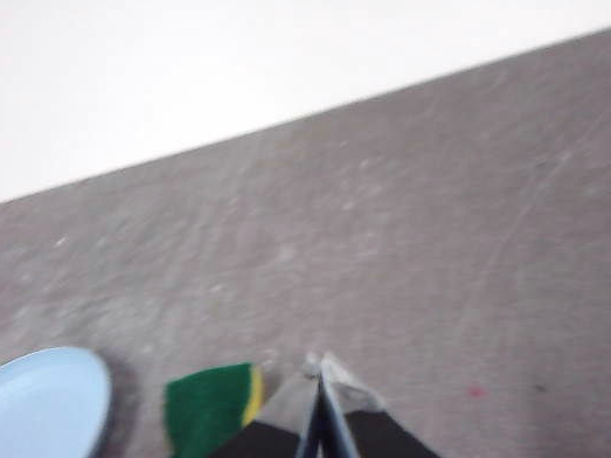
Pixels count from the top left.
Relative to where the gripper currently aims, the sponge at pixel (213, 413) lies 7.4 centimeters left and 14.9 centimeters down.
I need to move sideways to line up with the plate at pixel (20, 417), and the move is 25.4 centimeters left.
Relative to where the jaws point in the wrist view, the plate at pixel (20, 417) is 20.6 centimeters down.
